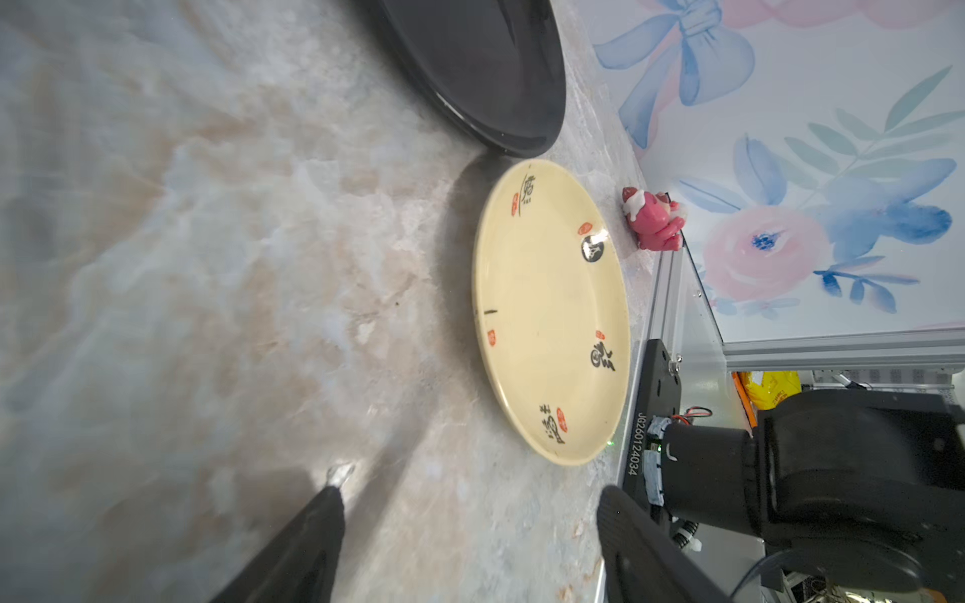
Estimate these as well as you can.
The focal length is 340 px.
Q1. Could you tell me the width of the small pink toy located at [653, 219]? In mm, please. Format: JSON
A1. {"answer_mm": 53}

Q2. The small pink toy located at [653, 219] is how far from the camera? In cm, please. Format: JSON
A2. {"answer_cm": 29.3}

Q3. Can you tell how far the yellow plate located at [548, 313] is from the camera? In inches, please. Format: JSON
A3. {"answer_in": 8.0}

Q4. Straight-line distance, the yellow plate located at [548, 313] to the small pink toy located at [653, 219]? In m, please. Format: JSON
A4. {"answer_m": 0.162}

